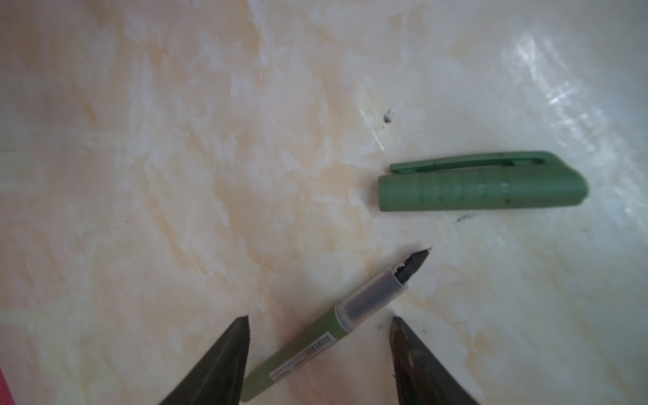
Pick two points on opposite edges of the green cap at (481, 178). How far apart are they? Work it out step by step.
True span ≈ 1.7 cm
Edges: (481, 154), (483, 209)
Apparent span = √((483 − 481)² + (209 − 154)²) = 55 px
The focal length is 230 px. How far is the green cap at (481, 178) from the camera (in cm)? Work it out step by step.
Distance from the camera = focal length × true span ÷ apparent span = 230 × 1.7 ÷ 55 = 7.1 cm
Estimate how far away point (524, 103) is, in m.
0.075
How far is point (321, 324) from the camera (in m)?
0.105
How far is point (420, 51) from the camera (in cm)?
8.4
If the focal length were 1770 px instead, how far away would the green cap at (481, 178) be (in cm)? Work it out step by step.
Distance from the camera = focal length × true span ÷ apparent span = 1770 × 1.7 ÷ 55 = 54.7 cm
